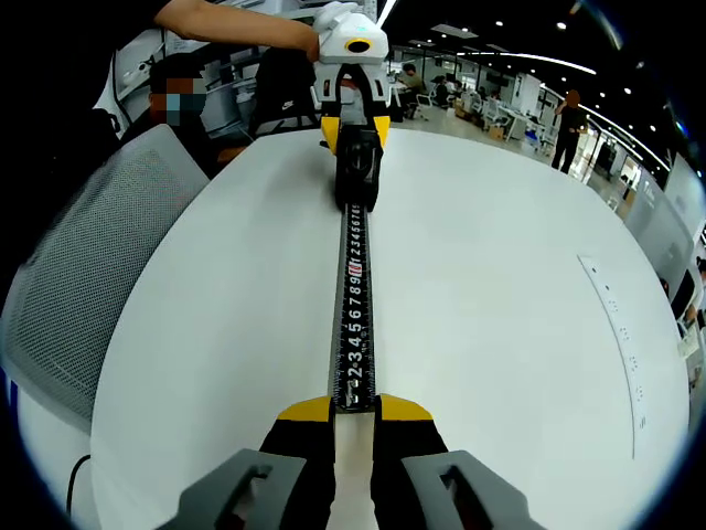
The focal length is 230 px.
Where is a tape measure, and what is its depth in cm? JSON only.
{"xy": [354, 369], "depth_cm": 13.0}
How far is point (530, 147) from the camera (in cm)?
298.2
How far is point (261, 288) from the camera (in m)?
0.183
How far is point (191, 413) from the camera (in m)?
0.115
